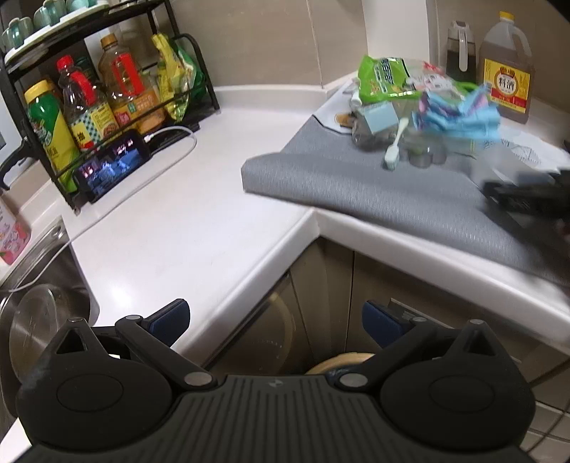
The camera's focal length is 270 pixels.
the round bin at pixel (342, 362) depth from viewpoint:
46.8 cm.
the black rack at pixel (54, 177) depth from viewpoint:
34.6 cm.
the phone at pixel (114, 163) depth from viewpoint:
42.9 cm.
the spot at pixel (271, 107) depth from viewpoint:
49.7 cm.
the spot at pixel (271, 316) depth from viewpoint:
31.2 cm.
